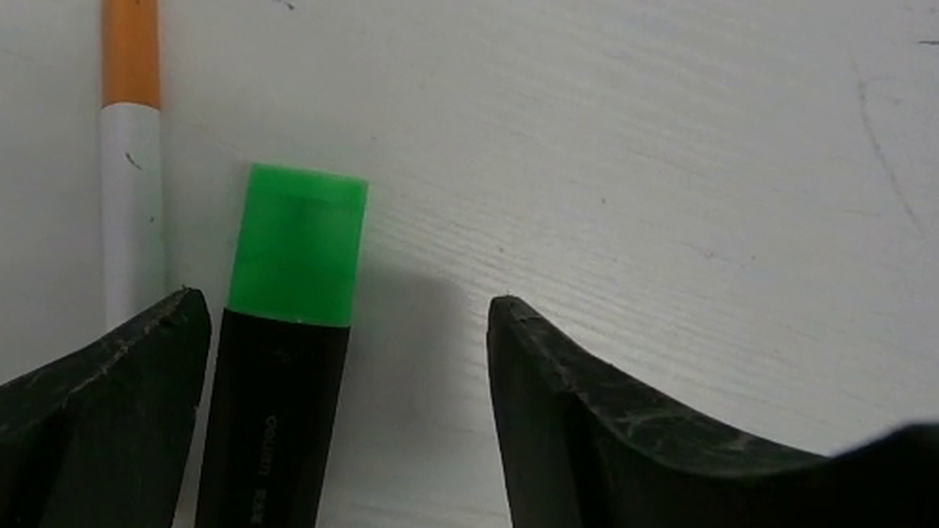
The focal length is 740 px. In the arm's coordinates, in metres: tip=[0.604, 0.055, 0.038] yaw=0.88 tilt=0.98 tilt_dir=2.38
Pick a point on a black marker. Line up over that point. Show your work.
Black marker: at (286, 320)
Where the gripper would land: (342, 311)
Gap right in the image: about -0.012 m
Gap up in the image: about -0.002 m
Image right, in the arm's axes = (cos(yaw), sin(yaw)) = (cos(0.88), sin(0.88)) = (0.637, 0.771)
Image up, in the arm's axes = (-sin(yaw), cos(yaw)) = (-0.771, 0.637)
Move = gap right * image right + gap up * image up = -0.012 * (0.637, 0.771) + (-0.002) * (-0.771, 0.637) = (-0.006, -0.011) m
Goal = tip + move = (0.604, 0.055) + (-0.006, -0.011) = (0.598, 0.044) m
Distance to move = sqrt((-0.006)^2 + (-0.011)^2) = 0.013 m
Already lined up (within 0.02 m)? 0.013 < 0.02, so yes
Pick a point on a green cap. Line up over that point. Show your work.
Green cap: at (303, 217)
Where the gripper would land: (342, 311)
Gap right in the image: about -0.009 m
Gap up in the image: about 0.020 m
Image right, in the arm's axes = (cos(yaw), sin(yaw)) = (cos(0.88), sin(0.88)) = (0.637, 0.771)
Image up, in the arm's axes = (-sin(yaw), cos(yaw)) = (-0.771, 0.637)
Move = gap right * image right + gap up * image up = -0.009 * (0.637, 0.771) + 0.020 * (-0.771, 0.637) = (-0.021, 0.006) m
Goal = tip + move = (0.604, 0.055) + (-0.021, 0.006) = (0.583, 0.061) m
Distance to move = sqrt((-0.021)^2 + 0.006^2) = 0.022 m
Already lined up (within 0.02 m)? 0.022 >= 0.02, so no
